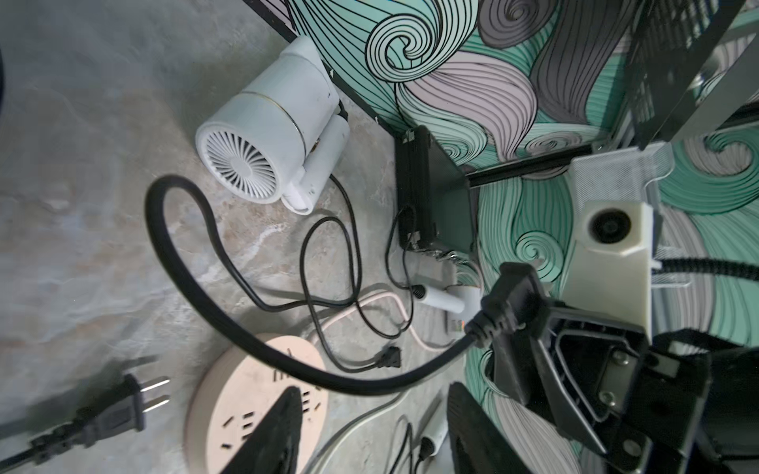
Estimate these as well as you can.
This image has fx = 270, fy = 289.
Prompt: Distance between end-effector fingertips and the black plug at pixel 388,359? Give it in mm.
Response: Roughly 302mm

